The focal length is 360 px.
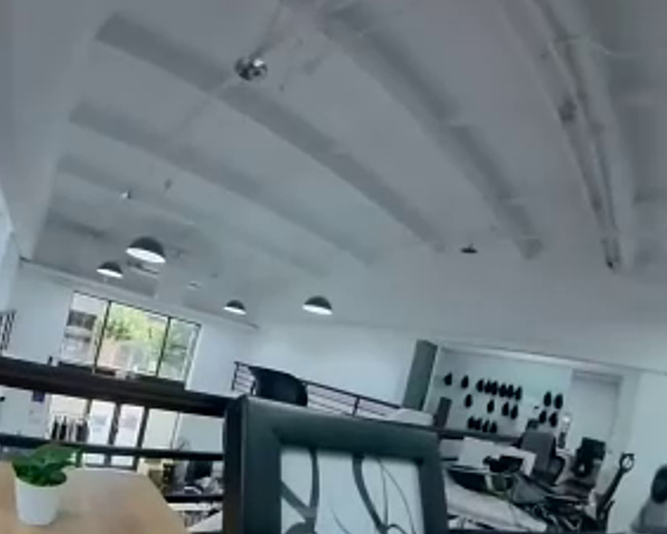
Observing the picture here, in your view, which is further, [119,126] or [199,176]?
[199,176]

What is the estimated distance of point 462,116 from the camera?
3438 mm

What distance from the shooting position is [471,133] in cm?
361.7

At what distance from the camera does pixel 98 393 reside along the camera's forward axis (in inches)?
34.68

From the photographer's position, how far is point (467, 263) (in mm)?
6095

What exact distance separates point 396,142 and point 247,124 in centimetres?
164.8

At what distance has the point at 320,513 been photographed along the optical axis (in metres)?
0.110

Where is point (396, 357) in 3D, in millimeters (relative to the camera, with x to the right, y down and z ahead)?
(1143, 1568, 6286)

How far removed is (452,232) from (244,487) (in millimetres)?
6111

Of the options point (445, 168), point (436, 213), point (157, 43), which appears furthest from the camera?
point (436, 213)

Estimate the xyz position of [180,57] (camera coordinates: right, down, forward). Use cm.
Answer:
(-134.1, -209.4, 319.9)

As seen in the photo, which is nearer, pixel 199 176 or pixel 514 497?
pixel 514 497

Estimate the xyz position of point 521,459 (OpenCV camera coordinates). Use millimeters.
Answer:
(1304, 1180, 2085)

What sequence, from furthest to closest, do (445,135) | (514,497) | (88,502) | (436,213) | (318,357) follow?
(318,357) → (436,213) → (445,135) → (514,497) → (88,502)

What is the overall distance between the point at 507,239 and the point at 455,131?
251.2 centimetres

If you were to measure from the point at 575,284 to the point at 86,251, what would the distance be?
8446 millimetres

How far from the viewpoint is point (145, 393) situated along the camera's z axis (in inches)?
38.98

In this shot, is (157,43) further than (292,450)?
Yes

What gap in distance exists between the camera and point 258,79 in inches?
87.91

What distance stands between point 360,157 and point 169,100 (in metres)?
2.275

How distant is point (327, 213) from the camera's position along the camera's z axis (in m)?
5.864

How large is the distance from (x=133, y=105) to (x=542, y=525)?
506.1 centimetres

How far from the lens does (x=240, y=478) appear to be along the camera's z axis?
0.317 ft
